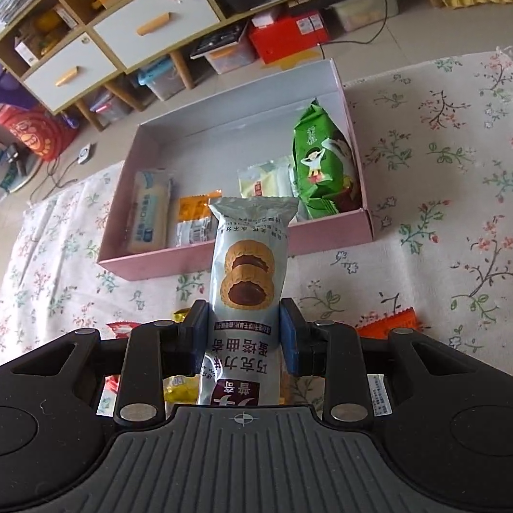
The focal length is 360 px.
The pale blue cookie packet located at (247, 269) is the target. Does the green packet located at (322, 158) need to go farther from the camera or closer to it to reach it? Answer with one word.
closer
Up or down in the image: which way must the pale blue cookie packet located at (247, 269) move to reach the cream packet located at (266, 182)?
up
In the wrist camera image, does the pale blue cookie packet located at (247, 269) need to be moved right or left to be at the pale biscuit packet located at (148, 218)?
left
With the cream packet located at (266, 182) as the goal, is the required motion of the pale biscuit packet located at (148, 218) to the left or to the right in the image?
right
Which side is the green packet located at (322, 158) on compared to the pale biscuit packet located at (148, 218) in the image, right or left?
right
The green packet located at (322, 158) remains still. In the picture, must the pale blue cookie packet located at (247, 269) travel down or up to get to it?
up
